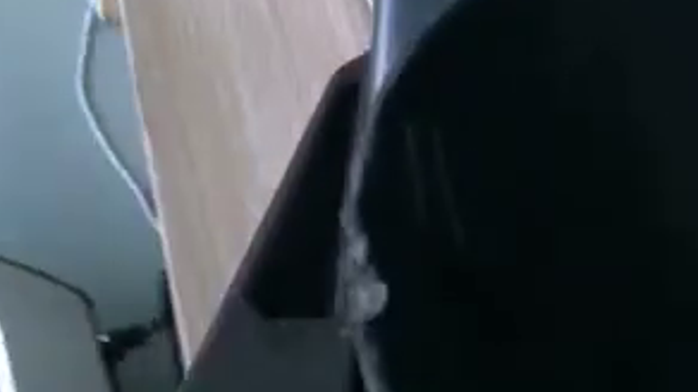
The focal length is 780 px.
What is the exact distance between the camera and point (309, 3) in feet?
1.686

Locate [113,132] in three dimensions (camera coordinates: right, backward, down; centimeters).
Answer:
(-34.6, -120.6, -9.8)

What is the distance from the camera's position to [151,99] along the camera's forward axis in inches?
18.17

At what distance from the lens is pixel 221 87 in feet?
1.552

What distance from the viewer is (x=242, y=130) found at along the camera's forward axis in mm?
463

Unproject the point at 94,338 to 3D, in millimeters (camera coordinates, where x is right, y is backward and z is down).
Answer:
(-277, -919, 154)

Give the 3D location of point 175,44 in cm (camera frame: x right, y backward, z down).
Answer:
(-10.3, -48.1, -9.3)

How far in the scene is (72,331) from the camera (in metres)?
0.913

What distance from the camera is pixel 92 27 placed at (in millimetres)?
1286

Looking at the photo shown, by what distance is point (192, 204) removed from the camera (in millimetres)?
439

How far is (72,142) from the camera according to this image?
3.908 feet

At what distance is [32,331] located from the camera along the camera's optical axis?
903 millimetres
